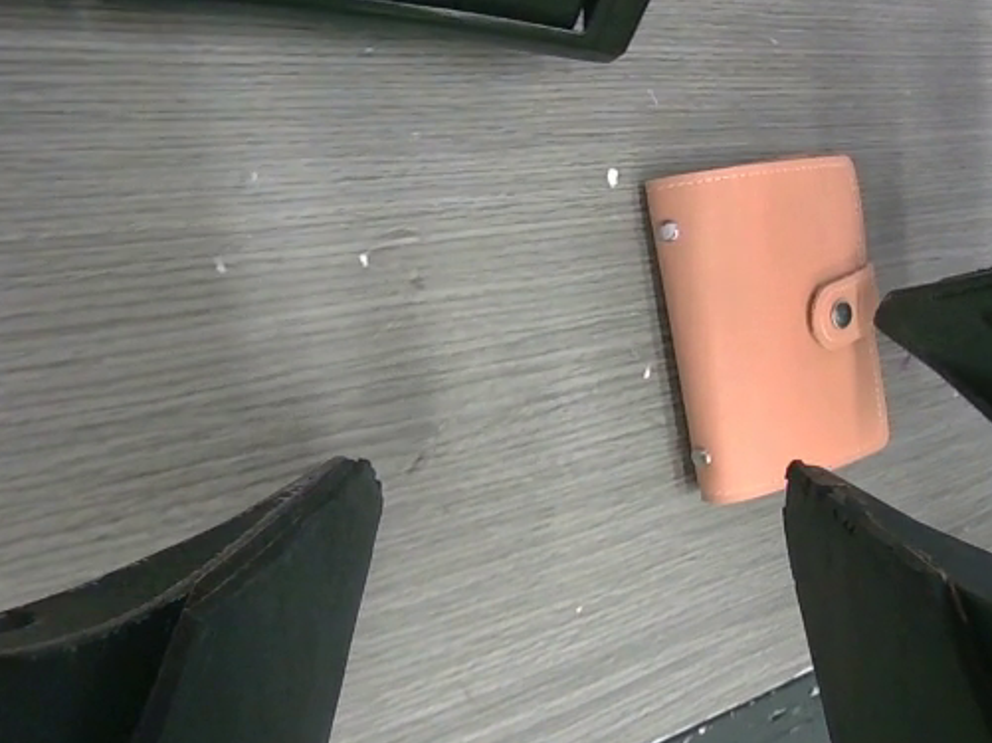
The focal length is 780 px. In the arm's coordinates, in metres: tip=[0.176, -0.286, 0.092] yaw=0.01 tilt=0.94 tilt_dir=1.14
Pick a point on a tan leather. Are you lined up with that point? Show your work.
Tan leather: pixel (763, 260)
Where the gripper would land if lowered straight down: (437, 444)
Gap right in the image ≈ 0.100 m
Gap up in the image ≈ 0.054 m
Image right, in the arm's axes = (cos(yaw), sin(yaw)) = (cos(0.01), sin(0.01)) = (1.000, 0.010)
Image up, in the arm's axes = (-sin(yaw), cos(yaw)) = (-0.010, 1.000)
Move = gap right × image right + gap up × image up = 0.100 × (1.000, 0.010) + 0.054 × (-0.010, 1.000) = (0.099, 0.055) m
Target = tip + move = (0.176, -0.286) + (0.099, 0.055) = (0.275, -0.231) m
Length of the move = √(0.099² + 0.055²) = 0.113 m
Lined up (within 0.02 m)? 0.113 ≥ 0.02, so no
